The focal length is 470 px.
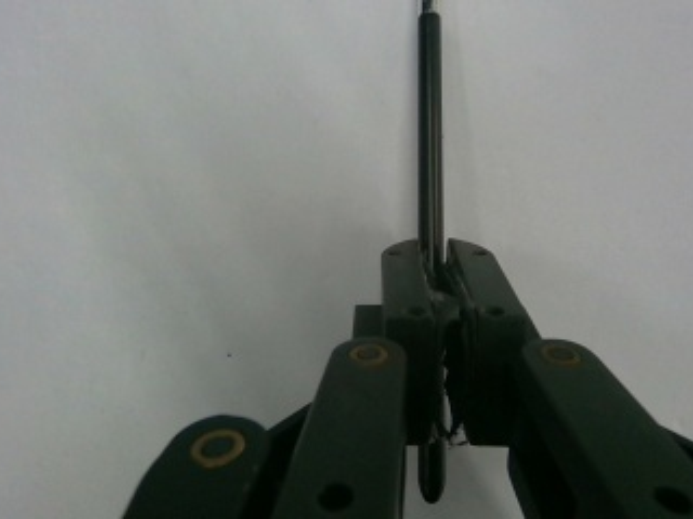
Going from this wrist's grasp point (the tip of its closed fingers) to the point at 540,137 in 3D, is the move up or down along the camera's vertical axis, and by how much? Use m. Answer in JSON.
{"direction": "up", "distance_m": 0.037}

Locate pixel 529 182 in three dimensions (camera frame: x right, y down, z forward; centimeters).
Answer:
(4.6, -1.9, 11.5)

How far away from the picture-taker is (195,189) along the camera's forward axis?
0.441ft

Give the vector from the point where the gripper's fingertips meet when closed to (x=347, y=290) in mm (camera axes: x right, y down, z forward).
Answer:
(-19, 2, 13)

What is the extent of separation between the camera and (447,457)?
99 millimetres

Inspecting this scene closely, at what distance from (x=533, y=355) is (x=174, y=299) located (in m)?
0.100

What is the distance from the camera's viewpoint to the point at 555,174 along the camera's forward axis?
11.4 cm

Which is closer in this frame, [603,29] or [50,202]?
[603,29]

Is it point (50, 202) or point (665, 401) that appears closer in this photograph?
point (665, 401)

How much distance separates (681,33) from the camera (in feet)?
0.357

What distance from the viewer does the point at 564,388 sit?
62 millimetres

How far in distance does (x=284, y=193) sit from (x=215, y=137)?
0.026m

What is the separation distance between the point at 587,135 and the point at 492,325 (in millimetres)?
68

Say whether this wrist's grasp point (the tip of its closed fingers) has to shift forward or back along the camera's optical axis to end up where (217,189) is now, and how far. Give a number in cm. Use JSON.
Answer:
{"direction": "forward", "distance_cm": 2.2}

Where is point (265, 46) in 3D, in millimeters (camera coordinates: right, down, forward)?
(-22, -59, 132)

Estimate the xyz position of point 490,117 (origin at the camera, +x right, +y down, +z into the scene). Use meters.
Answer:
(0.037, -0.036, 0.118)

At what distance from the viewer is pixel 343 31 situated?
12.7 centimetres

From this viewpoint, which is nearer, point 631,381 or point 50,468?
point 631,381

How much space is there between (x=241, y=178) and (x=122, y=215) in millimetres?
37

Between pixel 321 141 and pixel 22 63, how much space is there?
3.74 inches

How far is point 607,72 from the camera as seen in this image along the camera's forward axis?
0.368 ft

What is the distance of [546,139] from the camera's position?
0.115m

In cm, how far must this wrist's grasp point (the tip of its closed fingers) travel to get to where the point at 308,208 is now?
3.9

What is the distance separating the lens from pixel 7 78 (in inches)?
5.85

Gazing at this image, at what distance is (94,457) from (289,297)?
0.236 feet
